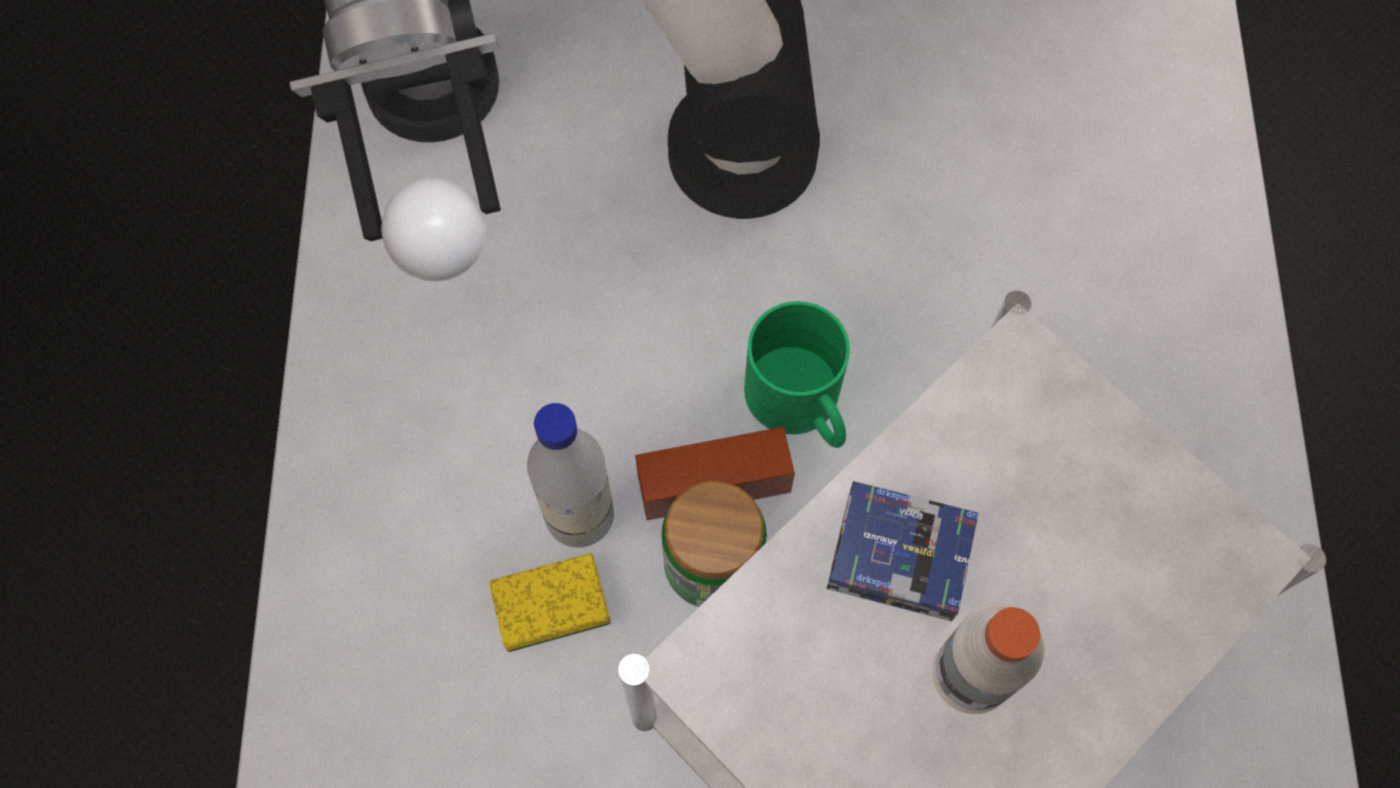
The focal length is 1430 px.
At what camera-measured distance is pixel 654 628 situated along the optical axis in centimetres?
119.8

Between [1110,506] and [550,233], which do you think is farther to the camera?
[550,233]

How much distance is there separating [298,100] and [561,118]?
0.99m

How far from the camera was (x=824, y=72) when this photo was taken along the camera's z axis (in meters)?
1.40

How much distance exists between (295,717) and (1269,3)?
1887 mm

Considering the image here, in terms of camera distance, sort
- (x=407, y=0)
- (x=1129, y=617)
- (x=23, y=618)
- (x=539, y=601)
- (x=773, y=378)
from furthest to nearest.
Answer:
(x=23, y=618) > (x=773, y=378) > (x=539, y=601) > (x=1129, y=617) > (x=407, y=0)

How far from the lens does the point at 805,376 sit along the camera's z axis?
1.28 meters

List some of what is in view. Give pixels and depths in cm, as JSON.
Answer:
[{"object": "mug", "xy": [797, 363], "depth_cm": 128.1}, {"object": "bottle", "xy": [569, 478], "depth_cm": 107.4}]

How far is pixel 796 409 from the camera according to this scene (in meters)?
1.20

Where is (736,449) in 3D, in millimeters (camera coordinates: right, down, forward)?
(31, 46, 1197)

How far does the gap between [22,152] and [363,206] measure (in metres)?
1.52

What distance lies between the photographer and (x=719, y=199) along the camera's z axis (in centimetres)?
130.8

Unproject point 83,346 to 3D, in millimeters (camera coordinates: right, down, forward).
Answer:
(-889, -68, 2064)

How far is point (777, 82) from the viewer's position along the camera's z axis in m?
1.17

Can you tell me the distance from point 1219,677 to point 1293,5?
1483 mm

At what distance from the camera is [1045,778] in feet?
3.07

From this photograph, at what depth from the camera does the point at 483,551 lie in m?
1.22

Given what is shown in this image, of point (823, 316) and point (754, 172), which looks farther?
point (754, 172)
